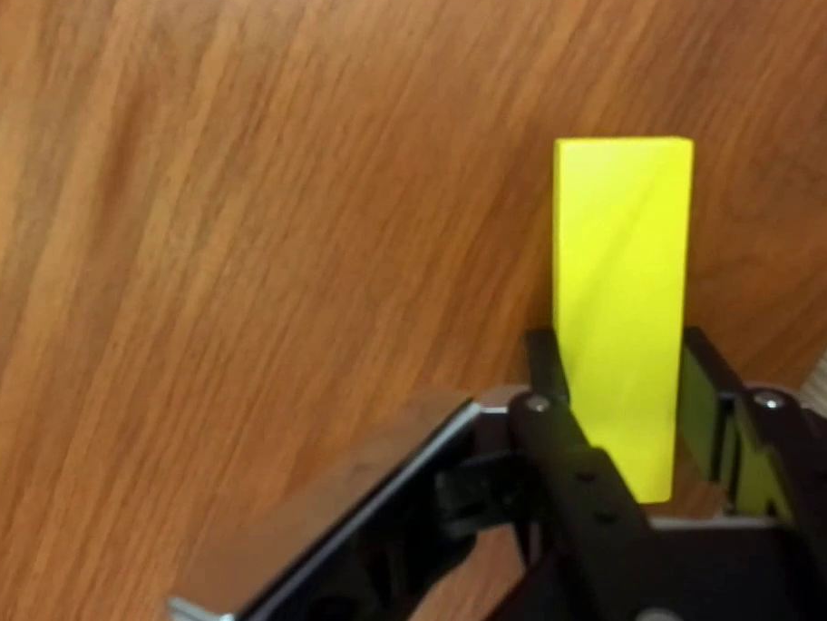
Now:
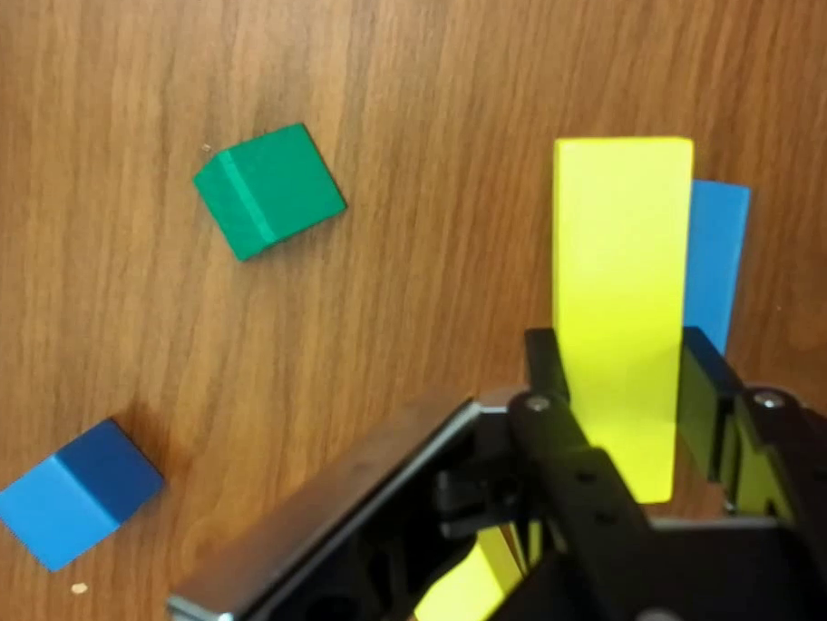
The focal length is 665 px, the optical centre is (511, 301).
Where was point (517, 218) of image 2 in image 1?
[160, 537]
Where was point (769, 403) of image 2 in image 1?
on the gripper
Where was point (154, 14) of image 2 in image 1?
out of view
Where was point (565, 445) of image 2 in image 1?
on the gripper
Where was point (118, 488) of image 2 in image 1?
out of view
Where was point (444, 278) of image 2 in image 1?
[69, 575]
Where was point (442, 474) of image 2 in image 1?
on the gripper
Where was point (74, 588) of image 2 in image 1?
out of view
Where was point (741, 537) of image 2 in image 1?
on the gripper
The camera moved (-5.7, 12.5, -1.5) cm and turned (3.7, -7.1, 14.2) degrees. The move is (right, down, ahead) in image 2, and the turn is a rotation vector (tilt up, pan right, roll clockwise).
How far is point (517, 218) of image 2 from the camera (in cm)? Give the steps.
Same point in image 1: (160, 537)
Lens distortion: small
With the camera's turn undone = (160, 537) rotated by (-3.7, 7.1, -14.2) degrees = (321, 641)
Shift in y = 641 - 218 = 423 px
Pixels from centre = 641 - 301 = 340 px
Depth = (focal length * move down - pixels from centre * move ahead) / shift = (665 * 12.5 - 340 * (-1.5)) / 423 = (8312.5 - (-510)) / 423 = 8822.5 / 423 = 20.9 cm
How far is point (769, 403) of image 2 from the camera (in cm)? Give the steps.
Same point in image 1: it moves with the camera, so can't triangulate
Depth by eye ≈ 12.4 cm
